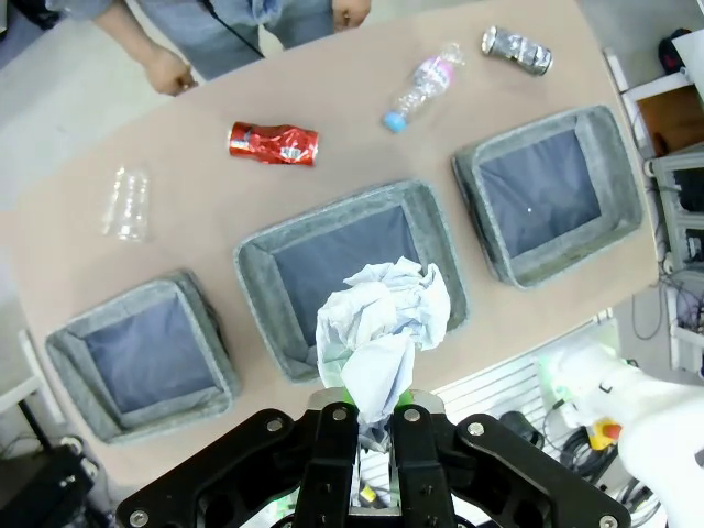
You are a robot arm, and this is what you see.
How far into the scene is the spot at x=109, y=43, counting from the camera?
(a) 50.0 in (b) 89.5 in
(a) 50.0 in
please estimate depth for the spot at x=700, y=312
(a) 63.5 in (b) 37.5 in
(a) 63.5 in
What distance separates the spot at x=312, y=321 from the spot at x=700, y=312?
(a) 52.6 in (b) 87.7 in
(b) 87.7 in
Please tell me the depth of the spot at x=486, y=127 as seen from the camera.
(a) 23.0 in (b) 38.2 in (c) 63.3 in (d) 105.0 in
(a) 23.0 in
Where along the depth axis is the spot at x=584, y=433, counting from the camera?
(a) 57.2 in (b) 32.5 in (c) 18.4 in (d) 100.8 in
(b) 32.5 in
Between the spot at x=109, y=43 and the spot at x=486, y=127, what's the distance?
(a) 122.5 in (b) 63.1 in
(b) 63.1 in
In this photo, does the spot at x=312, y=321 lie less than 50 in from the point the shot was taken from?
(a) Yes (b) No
(a) Yes
